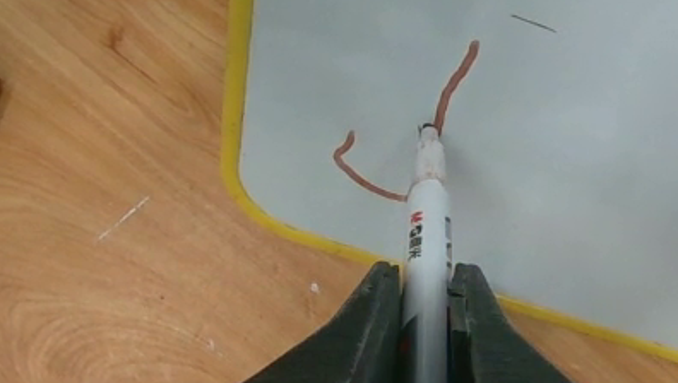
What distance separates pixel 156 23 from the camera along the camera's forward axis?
0.927ft

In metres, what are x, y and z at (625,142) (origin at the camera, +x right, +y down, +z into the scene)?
(0.073, -0.013, 0.179)

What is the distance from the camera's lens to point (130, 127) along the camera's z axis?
10.91 inches

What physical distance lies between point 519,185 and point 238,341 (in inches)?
4.68

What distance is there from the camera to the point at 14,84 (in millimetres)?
280

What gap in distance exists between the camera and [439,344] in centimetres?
12.1

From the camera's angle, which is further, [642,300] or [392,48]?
[642,300]

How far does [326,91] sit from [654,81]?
85mm

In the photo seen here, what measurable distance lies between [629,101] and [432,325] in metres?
0.085

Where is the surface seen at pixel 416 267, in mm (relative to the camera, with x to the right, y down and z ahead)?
(16, 15, 143)

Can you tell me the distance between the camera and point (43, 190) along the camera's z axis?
0.901 ft

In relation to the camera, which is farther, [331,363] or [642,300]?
[642,300]

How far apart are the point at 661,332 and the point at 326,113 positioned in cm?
12.9

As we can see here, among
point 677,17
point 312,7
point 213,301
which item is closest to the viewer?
point 677,17

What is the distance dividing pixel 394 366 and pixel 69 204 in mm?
187

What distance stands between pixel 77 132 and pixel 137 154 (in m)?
0.022

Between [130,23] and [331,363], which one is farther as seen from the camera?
[130,23]

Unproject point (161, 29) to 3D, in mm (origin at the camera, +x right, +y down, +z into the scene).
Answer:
(-63, -59, 282)

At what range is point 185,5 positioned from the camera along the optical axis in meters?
0.283

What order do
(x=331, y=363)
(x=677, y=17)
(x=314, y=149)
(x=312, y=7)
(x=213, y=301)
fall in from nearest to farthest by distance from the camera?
1. (x=331, y=363)
2. (x=677, y=17)
3. (x=312, y=7)
4. (x=314, y=149)
5. (x=213, y=301)

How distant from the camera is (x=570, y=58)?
0.169 meters

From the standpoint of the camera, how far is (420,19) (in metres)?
0.175

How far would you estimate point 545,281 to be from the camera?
22.5 cm
